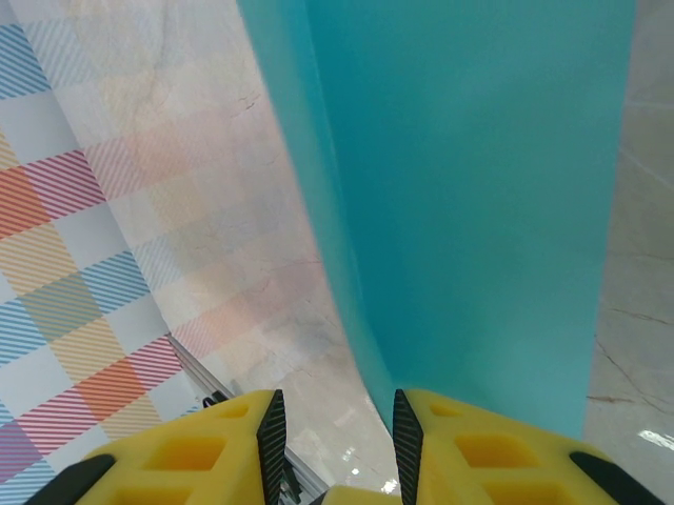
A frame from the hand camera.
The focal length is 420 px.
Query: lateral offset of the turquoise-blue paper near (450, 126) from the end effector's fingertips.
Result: Should be 31 millimeters right.
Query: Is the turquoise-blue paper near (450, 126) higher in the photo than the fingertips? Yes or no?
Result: Yes.
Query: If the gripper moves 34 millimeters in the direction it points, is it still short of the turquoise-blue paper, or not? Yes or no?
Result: Yes
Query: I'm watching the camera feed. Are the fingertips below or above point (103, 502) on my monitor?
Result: In the image, the fingertips are above point (103, 502).
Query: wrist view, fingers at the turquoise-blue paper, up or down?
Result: Looks like up.
